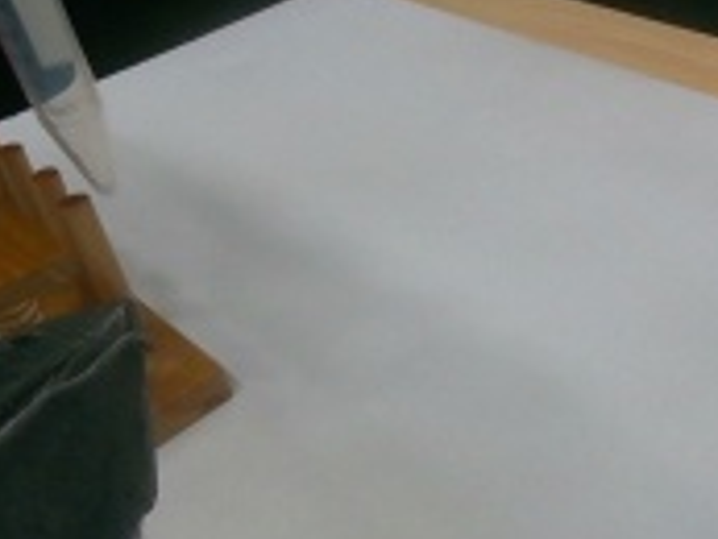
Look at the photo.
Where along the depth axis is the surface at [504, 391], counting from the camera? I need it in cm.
approx. 31.1 centimeters
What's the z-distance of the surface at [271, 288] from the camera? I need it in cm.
approx. 38.7 centimeters
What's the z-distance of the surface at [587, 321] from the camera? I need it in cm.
approx. 33.1 centimeters
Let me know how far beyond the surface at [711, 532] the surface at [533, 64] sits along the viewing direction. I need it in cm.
approx. 26.2 centimeters
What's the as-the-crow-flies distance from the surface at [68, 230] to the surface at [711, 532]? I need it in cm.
approx. 23.1 centimeters
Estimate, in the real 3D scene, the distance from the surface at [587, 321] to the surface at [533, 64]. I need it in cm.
approx. 22.6 centimeters
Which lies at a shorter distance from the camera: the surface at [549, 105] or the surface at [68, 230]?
the surface at [68, 230]
